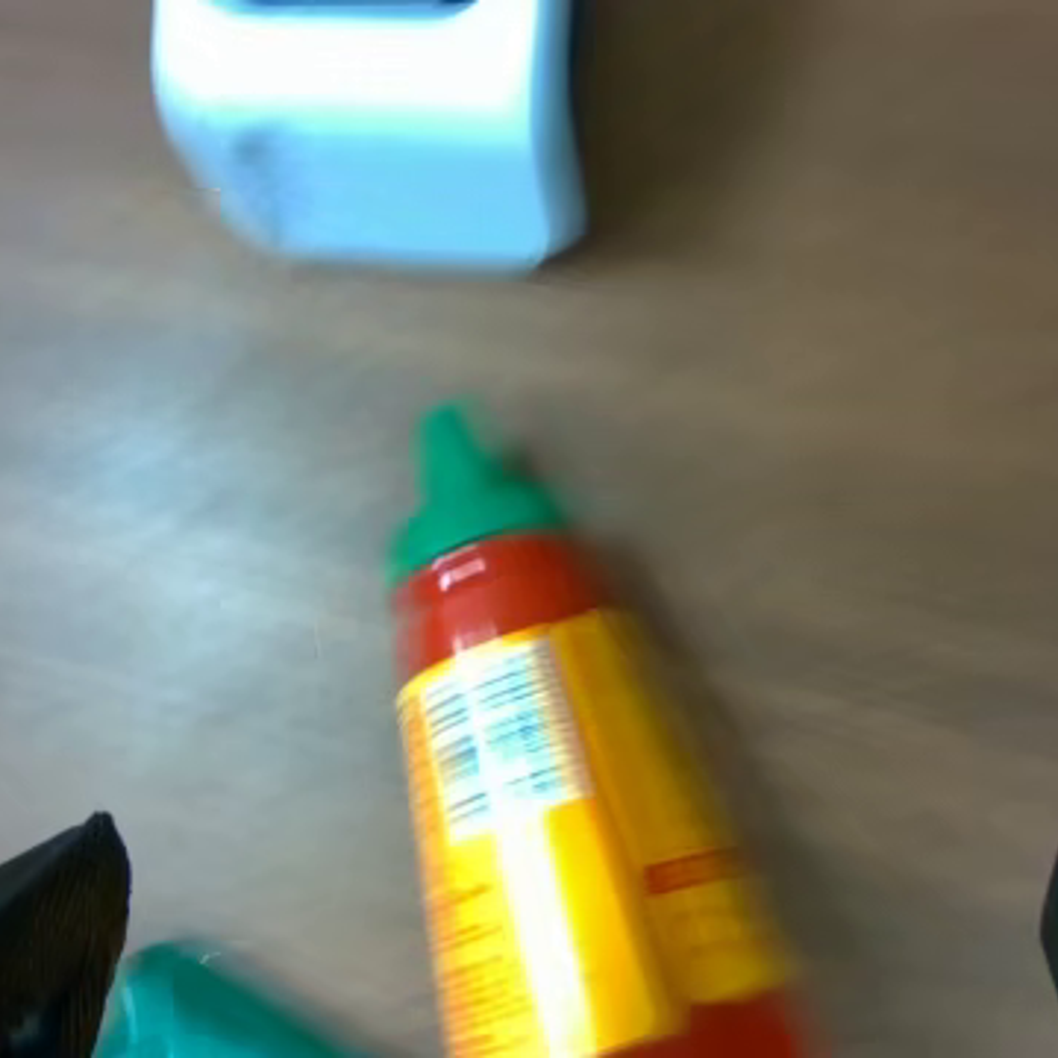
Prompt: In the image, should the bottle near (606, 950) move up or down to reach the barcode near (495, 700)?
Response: up

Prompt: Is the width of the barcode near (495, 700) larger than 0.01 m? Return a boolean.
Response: true

